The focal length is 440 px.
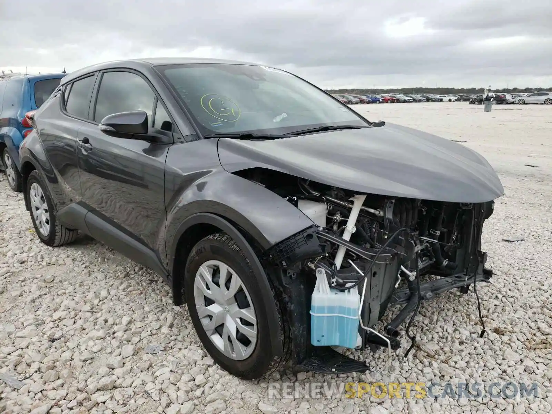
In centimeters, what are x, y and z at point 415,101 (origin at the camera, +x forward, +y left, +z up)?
(6209, -1965, 1488)

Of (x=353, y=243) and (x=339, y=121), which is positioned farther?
(x=339, y=121)

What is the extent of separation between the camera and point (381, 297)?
7.63ft

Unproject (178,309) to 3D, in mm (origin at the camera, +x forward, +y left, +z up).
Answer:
(3213, 712, -752)

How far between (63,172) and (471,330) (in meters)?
3.39

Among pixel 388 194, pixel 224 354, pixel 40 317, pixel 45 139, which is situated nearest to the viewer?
pixel 388 194

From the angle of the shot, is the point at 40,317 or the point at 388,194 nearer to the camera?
the point at 388,194

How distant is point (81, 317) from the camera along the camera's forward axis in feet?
10.4

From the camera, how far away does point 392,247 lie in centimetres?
220

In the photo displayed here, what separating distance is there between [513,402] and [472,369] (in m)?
0.29

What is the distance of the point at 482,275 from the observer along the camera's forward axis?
3.01 metres

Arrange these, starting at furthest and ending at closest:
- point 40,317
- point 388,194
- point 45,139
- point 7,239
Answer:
point 7,239, point 45,139, point 40,317, point 388,194

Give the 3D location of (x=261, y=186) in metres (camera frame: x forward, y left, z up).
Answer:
(2.24, 0.07, 0.10)

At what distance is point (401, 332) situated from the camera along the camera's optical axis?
2943 mm

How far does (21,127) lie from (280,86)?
4803 millimetres

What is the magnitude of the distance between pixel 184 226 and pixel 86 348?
3.57 feet

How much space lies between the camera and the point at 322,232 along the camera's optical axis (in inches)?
82.2

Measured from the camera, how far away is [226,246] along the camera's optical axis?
2258 millimetres

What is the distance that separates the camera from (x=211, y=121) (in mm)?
2670

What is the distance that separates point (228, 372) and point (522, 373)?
1.69m

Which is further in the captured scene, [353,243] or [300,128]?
[300,128]

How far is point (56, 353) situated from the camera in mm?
2738

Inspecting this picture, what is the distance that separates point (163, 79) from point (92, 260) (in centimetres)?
210
